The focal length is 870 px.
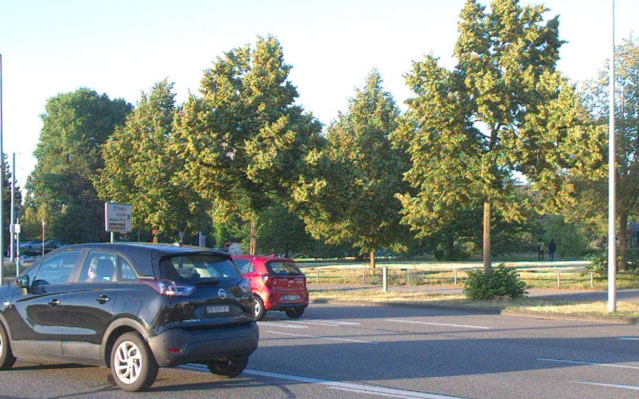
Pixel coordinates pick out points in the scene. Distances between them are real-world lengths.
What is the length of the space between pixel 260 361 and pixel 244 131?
23.7m

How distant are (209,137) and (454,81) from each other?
9958 mm

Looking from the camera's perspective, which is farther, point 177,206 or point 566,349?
point 177,206

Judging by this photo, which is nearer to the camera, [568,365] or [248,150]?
[568,365]

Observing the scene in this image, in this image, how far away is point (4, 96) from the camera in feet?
123

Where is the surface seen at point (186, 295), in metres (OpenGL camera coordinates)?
(-1.40, -0.96, -9.10)

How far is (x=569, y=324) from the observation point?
1978cm

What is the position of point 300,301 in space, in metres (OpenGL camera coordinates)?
(-0.44, -2.27, -20.18)

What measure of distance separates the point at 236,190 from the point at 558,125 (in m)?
13.5

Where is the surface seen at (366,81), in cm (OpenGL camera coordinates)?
(223, 527, -4113)

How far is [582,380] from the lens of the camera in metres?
10.7

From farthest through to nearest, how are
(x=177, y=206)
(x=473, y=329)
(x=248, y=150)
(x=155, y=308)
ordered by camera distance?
(x=177, y=206), (x=248, y=150), (x=473, y=329), (x=155, y=308)

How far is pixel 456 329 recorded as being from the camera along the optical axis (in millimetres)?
18054

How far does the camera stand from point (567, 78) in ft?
82.8

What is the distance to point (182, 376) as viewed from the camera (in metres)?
9.07

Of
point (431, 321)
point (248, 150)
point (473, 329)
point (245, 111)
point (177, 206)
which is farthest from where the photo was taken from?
point (177, 206)

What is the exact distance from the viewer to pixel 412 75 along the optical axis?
25730mm

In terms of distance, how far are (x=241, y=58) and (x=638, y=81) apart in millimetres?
15224

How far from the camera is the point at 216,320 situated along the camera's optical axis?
916 cm

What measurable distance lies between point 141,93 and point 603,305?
2811 cm

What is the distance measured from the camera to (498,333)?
1733 cm

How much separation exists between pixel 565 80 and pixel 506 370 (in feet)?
51.0

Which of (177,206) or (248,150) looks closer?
(248,150)
